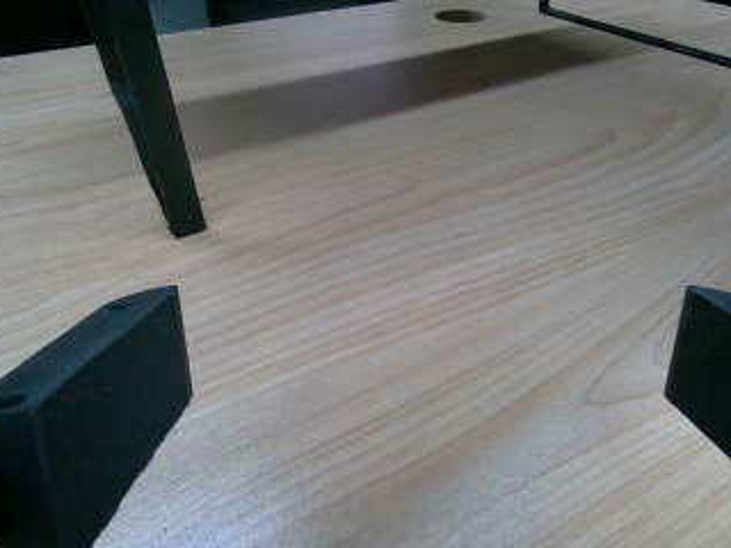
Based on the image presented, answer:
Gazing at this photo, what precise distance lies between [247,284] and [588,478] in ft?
0.54

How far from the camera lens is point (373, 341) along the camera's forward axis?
0.688 feet

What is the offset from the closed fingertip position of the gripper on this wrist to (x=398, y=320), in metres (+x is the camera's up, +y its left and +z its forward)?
(-0.013, -0.002, 0.105)

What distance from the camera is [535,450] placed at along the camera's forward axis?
17.0cm

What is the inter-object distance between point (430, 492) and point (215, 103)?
356 millimetres

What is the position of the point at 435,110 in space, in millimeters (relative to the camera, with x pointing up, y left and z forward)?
(129, -55, 391)

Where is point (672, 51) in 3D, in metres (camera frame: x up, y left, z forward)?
(0.228, -0.314, 0.496)

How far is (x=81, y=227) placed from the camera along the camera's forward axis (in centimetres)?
27.9

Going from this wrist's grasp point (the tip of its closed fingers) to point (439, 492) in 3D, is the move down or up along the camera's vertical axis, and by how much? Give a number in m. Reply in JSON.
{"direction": "down", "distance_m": 0.063}

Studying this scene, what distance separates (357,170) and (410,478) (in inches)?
8.24

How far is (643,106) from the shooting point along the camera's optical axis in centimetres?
39.2

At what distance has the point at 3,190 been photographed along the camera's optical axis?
1.017ft

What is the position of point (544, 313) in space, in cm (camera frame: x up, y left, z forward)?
(-1.8, -8.0, 22.0)

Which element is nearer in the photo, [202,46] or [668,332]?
[668,332]

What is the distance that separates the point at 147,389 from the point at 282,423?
106 millimetres

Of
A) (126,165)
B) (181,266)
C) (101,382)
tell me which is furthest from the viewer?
(126,165)

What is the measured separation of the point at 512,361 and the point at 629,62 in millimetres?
410

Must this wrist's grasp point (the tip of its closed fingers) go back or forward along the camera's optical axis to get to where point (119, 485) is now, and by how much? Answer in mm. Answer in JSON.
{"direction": "back", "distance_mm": 39}

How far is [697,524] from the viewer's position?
0.490 feet

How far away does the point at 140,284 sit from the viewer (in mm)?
241

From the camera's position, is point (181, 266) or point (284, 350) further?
point (181, 266)

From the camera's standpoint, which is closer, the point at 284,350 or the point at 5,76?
the point at 284,350

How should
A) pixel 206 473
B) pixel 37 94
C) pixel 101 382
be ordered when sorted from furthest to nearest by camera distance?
pixel 37 94
pixel 206 473
pixel 101 382

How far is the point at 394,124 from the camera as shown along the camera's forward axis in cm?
37.3

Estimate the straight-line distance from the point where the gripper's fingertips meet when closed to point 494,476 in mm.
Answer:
83

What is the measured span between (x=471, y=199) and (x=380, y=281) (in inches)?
3.61

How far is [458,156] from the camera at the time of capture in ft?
1.10
